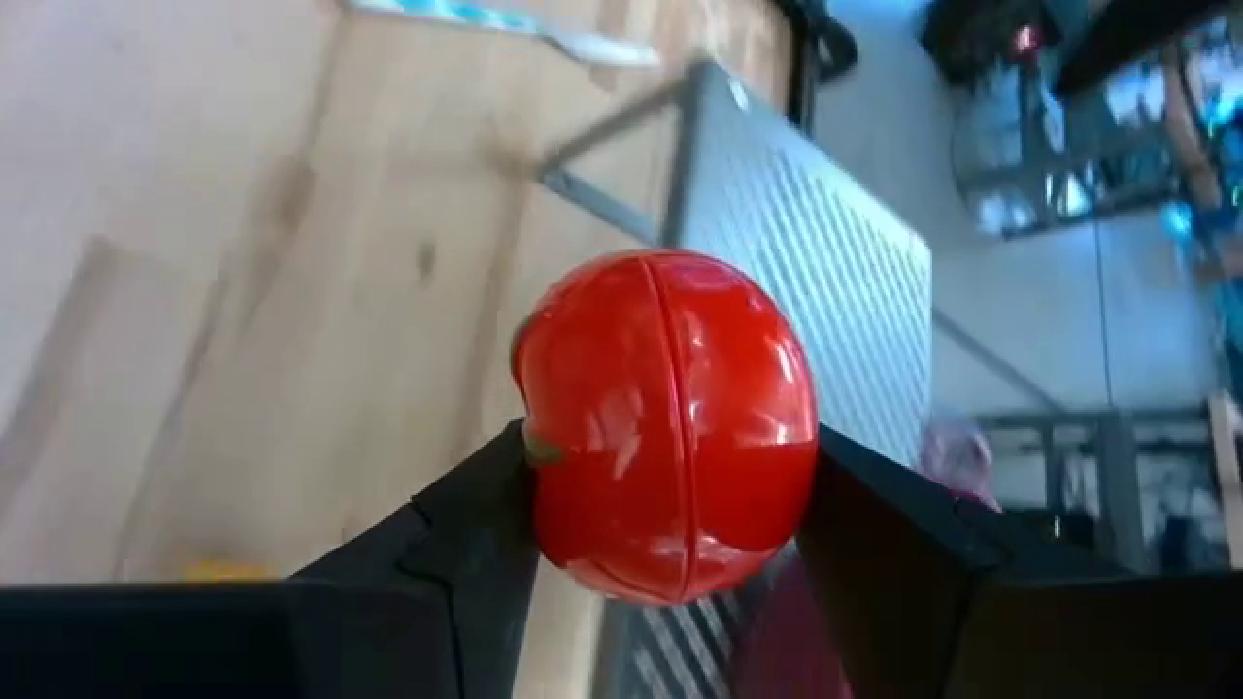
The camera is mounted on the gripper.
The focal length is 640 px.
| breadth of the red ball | 4.1 cm. |
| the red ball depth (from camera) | 8.1 cm. |
